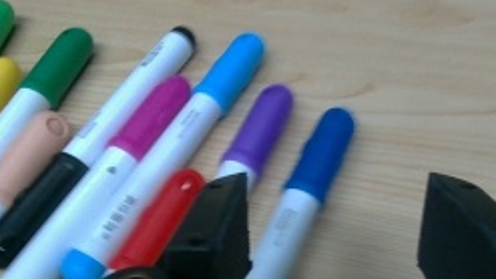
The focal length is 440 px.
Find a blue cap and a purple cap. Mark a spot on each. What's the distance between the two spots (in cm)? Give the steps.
Blue cap: at (324, 151), depth ≈ 17.0 cm
Purple cap: at (266, 123), depth ≈ 17.8 cm
Gap in the image plane ≈ 2.6 cm
Depth gap = 17.8 - 17.0 = 0.8 cm
Straight-line distance = √(gap in the image plane² + depth gap²) = √(2.6² + 0.8²) = 2.7 cm
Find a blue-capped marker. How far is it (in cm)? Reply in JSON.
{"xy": [97, 245], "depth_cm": 14.9}
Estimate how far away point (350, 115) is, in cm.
18.3
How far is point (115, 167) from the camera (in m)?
0.166
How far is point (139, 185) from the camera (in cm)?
16.3
